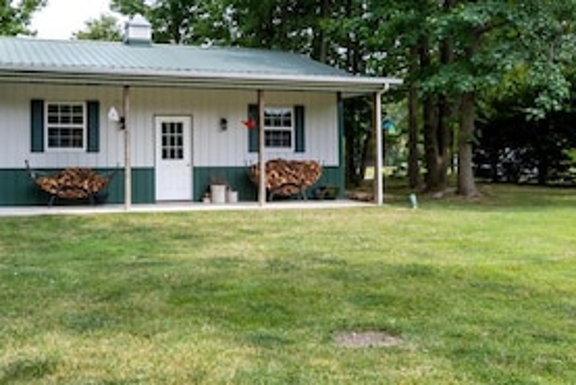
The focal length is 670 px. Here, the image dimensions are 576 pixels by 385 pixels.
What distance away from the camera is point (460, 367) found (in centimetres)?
365

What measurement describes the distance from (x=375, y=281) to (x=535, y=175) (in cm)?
1610

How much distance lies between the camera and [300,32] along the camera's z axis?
19.6 metres

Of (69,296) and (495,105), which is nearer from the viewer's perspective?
(69,296)

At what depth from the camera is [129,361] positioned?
3.53 meters

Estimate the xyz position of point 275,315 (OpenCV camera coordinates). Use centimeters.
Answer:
(-10, 82, 462)

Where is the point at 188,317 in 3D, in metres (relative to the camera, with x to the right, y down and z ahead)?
(-0.68, 0.82, 4.48)

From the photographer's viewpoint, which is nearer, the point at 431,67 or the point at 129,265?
the point at 129,265

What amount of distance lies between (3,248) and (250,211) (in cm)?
534

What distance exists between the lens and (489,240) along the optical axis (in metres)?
8.53

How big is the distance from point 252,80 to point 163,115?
79.8 inches

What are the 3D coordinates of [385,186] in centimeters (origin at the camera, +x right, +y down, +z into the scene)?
(280, -23, 2058)

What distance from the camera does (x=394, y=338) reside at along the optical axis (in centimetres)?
415

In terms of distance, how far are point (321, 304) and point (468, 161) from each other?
11170 mm

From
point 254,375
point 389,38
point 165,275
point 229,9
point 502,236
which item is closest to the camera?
point 254,375

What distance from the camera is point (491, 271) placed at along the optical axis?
6.41 metres

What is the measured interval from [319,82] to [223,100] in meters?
1.98

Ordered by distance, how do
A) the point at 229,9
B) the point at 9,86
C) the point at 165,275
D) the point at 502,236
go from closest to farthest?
the point at 165,275
the point at 502,236
the point at 9,86
the point at 229,9

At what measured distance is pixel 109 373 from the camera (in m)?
3.32

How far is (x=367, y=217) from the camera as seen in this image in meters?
11.1

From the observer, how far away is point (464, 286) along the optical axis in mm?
5717

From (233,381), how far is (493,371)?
4.31ft

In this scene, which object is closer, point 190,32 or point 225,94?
point 225,94
